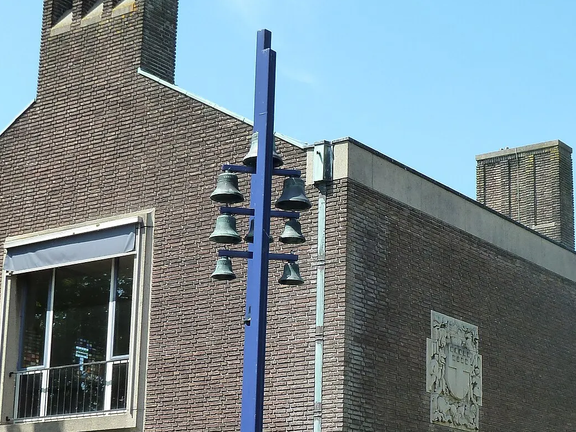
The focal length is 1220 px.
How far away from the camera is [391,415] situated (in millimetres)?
17399

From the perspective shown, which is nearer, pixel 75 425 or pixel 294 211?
pixel 294 211

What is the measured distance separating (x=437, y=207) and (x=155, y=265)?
4.51m

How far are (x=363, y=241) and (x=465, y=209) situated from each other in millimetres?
3134

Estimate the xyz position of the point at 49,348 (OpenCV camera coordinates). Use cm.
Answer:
(-388, 216, 2006)

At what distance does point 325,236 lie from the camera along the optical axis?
57.0 feet

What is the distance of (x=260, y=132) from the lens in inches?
469

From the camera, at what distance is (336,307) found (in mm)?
16927

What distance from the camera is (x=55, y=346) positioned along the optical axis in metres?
20.1

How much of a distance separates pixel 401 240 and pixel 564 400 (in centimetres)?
557

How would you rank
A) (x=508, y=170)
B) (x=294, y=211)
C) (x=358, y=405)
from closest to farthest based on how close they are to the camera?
(x=294, y=211) < (x=358, y=405) < (x=508, y=170)

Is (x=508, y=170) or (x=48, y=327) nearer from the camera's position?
(x=48, y=327)

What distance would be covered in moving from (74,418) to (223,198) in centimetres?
834

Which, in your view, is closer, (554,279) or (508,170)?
(554,279)

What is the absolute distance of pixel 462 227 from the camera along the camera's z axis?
65.3 ft

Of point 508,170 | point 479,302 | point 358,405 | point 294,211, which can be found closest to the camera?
point 294,211

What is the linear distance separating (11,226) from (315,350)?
6.94 m

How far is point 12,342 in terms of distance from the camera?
20420 mm

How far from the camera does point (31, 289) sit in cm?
2090

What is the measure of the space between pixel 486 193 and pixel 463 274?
358 inches

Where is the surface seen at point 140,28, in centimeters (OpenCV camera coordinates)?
(-245, -312, 2083)

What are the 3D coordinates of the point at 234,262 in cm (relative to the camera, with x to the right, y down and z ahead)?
(-80, 69, 1820)

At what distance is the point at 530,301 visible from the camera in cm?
2136
